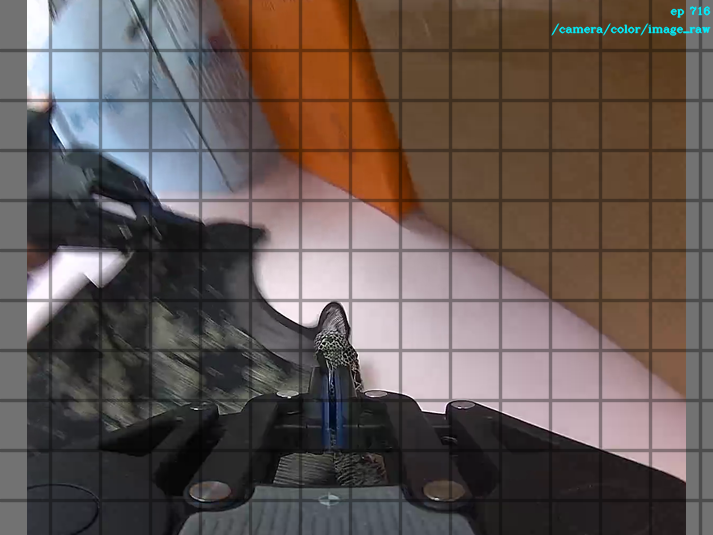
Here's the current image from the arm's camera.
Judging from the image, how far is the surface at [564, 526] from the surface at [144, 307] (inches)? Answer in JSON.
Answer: {"estimate_in": 11.4}
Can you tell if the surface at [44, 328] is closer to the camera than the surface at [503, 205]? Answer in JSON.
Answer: {"estimate": false}
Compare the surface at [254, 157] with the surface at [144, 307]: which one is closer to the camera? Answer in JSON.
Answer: {"estimate": "surface at [144, 307]"}
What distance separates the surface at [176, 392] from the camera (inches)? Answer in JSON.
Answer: {"estimate_in": 7.8}
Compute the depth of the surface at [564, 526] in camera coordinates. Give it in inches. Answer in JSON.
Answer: {"estimate_in": 1.8}
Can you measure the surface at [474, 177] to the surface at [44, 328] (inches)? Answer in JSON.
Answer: {"estimate_in": 14.8}
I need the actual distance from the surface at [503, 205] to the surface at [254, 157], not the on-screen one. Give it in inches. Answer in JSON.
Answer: {"estimate_in": 10.8}
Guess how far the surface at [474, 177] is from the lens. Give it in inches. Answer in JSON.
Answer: {"estimate_in": 7.0}
